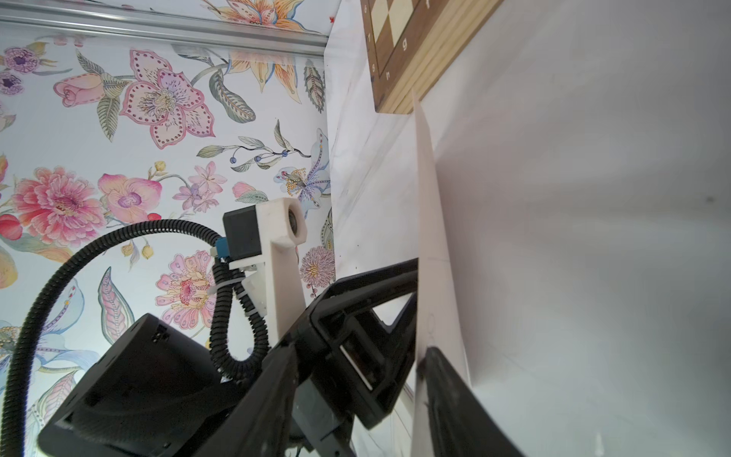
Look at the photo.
distance from camera to pixel x=174, y=307? No need to be exact. Don't use digits. five hundred five millimetres
Pixel x=220, y=363 further away than pixel x=562, y=105? (Y/N) Y
Find the depth of pixel x=652, y=58. No need to be exact. Don't use digits. seventy-six millimetres
